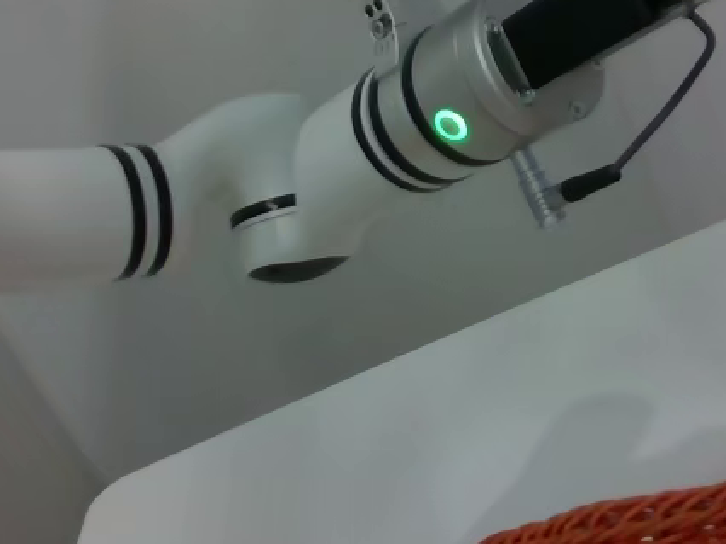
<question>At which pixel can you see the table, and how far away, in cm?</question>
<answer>(377,473), 66 centimeters</answer>
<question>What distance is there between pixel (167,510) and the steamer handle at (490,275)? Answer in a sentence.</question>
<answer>No steamer handle in view, so I can't say.</answer>
